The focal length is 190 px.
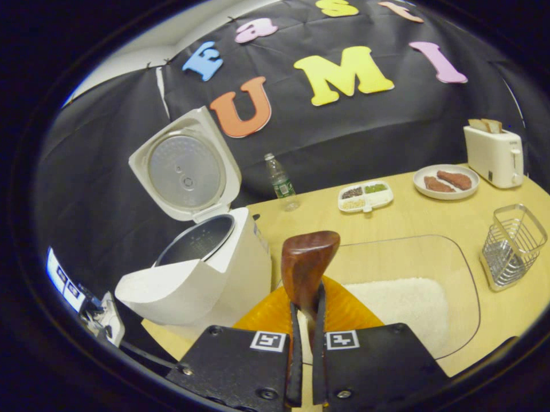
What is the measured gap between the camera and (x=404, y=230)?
301 millimetres

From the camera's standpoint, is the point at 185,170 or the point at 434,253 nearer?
the point at 434,253

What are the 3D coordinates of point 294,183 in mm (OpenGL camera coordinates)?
(85, 109, -793)

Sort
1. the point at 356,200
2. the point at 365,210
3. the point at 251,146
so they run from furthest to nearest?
the point at 251,146 > the point at 356,200 > the point at 365,210

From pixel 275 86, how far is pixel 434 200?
0.756 metres

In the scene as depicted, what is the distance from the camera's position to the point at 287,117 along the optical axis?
67.6 centimetres

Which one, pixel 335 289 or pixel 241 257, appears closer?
pixel 335 289

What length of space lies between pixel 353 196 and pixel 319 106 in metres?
0.437

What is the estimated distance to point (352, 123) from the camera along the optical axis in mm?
596

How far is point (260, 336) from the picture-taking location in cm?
6.5

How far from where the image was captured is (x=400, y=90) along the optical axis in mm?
437

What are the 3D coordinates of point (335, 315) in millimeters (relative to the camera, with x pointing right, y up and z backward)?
(32, -72, -84)

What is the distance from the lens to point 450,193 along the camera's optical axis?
0.282m

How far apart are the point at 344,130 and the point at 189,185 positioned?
23.15 inches

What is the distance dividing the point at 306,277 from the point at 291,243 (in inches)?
0.94

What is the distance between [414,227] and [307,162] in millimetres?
534

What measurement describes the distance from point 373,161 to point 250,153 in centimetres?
51.2

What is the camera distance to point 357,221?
407 mm

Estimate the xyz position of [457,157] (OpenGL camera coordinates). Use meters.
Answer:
(0.731, 0.241, -0.441)

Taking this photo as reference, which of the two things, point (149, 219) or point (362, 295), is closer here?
point (362, 295)

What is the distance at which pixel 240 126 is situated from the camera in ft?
2.429

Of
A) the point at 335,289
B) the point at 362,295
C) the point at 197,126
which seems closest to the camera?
the point at 335,289

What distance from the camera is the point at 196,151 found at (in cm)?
31.8
